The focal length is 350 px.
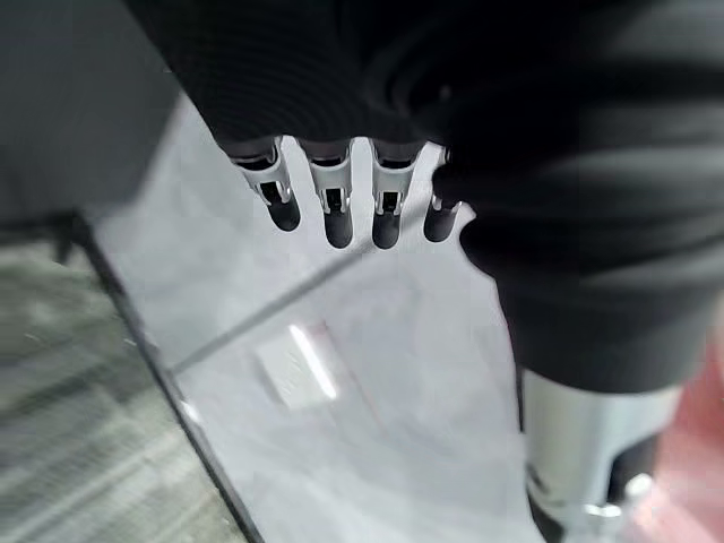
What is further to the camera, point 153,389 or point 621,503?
point 153,389

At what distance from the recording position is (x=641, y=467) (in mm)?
83

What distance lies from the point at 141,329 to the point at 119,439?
18.3 cm

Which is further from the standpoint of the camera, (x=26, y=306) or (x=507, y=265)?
(x=26, y=306)

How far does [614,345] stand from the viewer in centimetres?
6.3

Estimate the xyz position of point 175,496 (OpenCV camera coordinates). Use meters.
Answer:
(-0.322, 0.341, 0.594)

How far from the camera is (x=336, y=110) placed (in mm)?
72

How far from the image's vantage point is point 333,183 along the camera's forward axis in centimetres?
15.1

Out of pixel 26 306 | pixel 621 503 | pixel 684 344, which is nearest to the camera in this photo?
pixel 684 344

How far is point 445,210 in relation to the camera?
0.15m

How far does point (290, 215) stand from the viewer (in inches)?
6.46

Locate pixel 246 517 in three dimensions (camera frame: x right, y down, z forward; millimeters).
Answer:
(-220, 403, 636)

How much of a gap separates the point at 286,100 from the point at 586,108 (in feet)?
0.17

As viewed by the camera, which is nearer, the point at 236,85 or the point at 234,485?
the point at 236,85

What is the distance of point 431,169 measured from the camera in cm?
27.1

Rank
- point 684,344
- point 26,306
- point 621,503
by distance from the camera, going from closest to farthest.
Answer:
1. point 684,344
2. point 621,503
3. point 26,306

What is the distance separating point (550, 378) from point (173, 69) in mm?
97

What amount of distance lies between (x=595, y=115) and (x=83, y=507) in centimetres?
72.6

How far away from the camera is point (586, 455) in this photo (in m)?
0.08

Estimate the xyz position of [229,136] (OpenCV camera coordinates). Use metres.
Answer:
(-0.034, -0.038, 0.087)

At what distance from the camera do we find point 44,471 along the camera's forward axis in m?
0.50

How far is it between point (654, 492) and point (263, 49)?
32.5 cm

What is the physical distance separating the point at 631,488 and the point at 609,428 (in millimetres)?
25
